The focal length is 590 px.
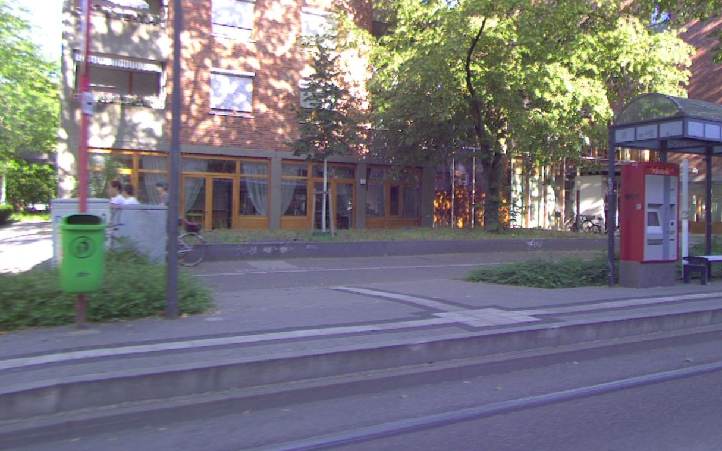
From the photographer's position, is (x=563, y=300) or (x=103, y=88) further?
(x=103, y=88)

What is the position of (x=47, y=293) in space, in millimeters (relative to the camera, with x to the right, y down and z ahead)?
(-3282, 676, 6437)

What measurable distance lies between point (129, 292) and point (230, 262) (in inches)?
251

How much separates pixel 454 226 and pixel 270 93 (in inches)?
374

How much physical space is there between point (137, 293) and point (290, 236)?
862 centimetres

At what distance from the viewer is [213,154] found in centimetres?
2737

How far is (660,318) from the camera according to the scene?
667cm

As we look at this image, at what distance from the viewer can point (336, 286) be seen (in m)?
9.15

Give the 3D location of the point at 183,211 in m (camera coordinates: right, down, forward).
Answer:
(-3.87, -0.32, 13.16)

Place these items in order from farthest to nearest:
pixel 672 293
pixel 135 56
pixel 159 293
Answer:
pixel 135 56 → pixel 672 293 → pixel 159 293

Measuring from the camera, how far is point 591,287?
8322 millimetres

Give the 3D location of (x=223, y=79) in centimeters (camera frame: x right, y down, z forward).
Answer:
(-552, -566, 2385)

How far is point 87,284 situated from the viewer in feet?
18.9

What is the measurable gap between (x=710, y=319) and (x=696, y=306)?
0.23 meters

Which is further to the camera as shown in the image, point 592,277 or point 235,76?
point 235,76

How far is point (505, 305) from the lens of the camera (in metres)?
6.73

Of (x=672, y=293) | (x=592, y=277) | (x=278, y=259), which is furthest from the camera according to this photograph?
(x=278, y=259)

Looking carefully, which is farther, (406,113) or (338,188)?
(338,188)

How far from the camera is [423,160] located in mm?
28003

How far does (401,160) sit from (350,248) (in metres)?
8.35

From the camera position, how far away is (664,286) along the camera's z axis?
8.60m

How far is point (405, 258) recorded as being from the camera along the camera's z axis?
14.5 metres

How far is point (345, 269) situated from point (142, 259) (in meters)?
4.71
